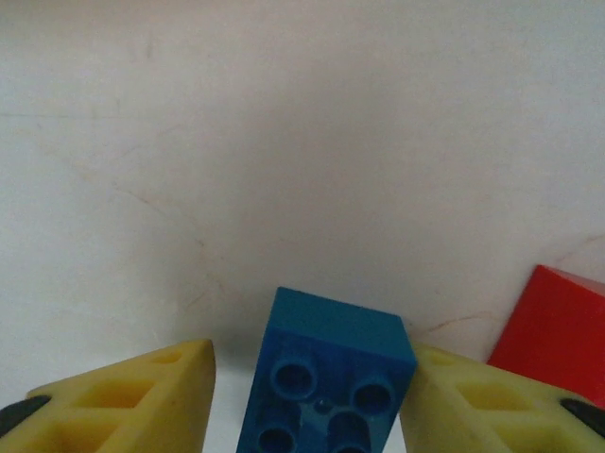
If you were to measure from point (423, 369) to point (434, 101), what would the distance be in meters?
0.06

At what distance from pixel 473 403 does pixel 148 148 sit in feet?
0.29

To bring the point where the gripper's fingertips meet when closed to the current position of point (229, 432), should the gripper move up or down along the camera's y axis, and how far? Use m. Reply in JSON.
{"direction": "down", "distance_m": 0.026}

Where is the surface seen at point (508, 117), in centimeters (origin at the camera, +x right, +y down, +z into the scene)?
(4.4, -2.3, 7.8)

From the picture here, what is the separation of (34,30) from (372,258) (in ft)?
0.30

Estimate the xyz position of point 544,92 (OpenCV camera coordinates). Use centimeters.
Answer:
(5.1, -2.8, 7.7)

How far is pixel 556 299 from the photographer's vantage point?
82 mm

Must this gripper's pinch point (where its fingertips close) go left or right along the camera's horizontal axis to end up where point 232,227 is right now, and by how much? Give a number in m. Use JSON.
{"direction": "left", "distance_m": 0.018}

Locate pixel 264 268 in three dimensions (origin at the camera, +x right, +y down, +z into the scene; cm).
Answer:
(-0.9, 1.0, 9.2)

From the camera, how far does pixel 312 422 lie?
0.257 feet

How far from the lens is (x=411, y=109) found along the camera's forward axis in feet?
0.26

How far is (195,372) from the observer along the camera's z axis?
8.0cm

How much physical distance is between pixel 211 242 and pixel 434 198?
0.176ft

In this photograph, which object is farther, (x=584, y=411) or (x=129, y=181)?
(x=129, y=181)

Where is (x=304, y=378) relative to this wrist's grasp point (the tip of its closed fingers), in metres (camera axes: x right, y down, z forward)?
(-0.001, -0.003, -0.020)

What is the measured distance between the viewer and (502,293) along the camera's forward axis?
8.9 centimetres

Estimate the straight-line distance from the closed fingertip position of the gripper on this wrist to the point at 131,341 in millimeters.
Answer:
48

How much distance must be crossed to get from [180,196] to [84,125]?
2.7cm

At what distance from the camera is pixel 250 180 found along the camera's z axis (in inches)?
3.39

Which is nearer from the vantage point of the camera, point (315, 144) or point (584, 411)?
point (584, 411)

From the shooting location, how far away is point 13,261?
3.78 inches

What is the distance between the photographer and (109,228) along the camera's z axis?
0.09 m

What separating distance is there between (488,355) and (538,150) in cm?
5.2

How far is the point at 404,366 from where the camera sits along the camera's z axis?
7.4 centimetres

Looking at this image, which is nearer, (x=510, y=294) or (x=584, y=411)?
(x=584, y=411)
